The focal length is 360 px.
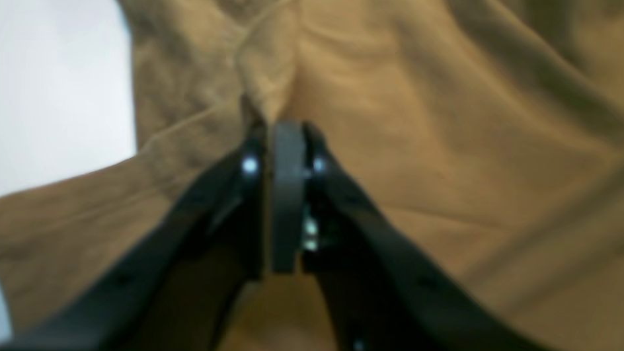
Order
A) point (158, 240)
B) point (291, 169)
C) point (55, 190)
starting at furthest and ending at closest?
1. point (55, 190)
2. point (291, 169)
3. point (158, 240)

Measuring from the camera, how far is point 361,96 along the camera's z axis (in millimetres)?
177

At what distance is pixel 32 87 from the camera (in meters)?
0.150

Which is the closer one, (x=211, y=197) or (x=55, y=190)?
(x=211, y=197)

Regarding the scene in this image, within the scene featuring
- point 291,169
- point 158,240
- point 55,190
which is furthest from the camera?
point 55,190

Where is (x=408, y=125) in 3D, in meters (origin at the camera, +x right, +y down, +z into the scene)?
(0.046, -0.025, 0.180)

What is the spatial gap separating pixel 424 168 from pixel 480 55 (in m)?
0.076

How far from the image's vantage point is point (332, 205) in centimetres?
9.0

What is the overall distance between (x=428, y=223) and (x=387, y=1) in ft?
0.386

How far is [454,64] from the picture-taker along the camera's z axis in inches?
7.57

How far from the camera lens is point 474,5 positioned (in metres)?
0.201

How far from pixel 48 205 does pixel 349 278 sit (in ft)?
0.439

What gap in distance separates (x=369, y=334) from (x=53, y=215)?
13.9cm

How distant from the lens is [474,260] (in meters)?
0.174

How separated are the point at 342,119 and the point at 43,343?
0.472ft

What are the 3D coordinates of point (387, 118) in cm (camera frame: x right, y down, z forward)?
(3.6, -2.8, 17.8)

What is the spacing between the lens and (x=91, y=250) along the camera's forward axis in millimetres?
139

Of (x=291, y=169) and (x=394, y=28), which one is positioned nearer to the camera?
(x=291, y=169)

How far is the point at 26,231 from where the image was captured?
13.8 centimetres

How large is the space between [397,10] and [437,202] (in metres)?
0.103

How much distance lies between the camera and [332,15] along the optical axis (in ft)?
0.609

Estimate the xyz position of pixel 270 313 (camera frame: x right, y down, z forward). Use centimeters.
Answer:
(-1.8, 5.9, 15.4)

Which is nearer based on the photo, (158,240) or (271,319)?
(158,240)
